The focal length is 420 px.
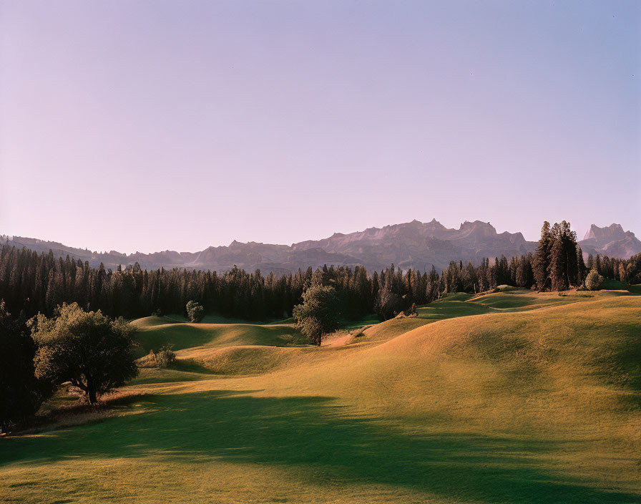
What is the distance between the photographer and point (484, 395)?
29453 mm

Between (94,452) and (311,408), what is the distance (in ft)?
47.2

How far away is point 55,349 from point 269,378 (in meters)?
22.7

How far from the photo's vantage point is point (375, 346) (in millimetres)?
54656

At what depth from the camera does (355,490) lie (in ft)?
53.9

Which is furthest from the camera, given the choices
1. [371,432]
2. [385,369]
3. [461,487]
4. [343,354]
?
[343,354]

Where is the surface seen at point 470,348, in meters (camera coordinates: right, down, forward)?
(14.19, 9.11, 39.44)

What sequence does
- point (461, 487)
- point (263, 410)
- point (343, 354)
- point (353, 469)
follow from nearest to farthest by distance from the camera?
1. point (461, 487)
2. point (353, 469)
3. point (263, 410)
4. point (343, 354)

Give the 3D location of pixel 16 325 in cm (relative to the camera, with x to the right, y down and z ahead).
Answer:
(-3307, 797, 4525)

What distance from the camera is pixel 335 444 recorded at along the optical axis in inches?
897

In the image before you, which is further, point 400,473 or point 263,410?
point 263,410

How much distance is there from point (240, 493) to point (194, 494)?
75.0 inches

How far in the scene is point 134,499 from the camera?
1639cm

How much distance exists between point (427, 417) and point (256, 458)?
11.4m

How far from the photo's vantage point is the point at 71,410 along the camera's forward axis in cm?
4272

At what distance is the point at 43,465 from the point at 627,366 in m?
38.1

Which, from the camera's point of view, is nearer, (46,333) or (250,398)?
(250,398)

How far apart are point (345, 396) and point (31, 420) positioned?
98.1 ft

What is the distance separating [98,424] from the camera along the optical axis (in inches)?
1400

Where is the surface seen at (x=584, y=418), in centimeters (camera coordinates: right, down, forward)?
(1546, 975, 2442)

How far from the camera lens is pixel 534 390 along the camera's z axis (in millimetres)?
29359

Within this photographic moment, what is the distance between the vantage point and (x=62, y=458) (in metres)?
24.3

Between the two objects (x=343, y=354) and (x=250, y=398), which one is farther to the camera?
(x=343, y=354)
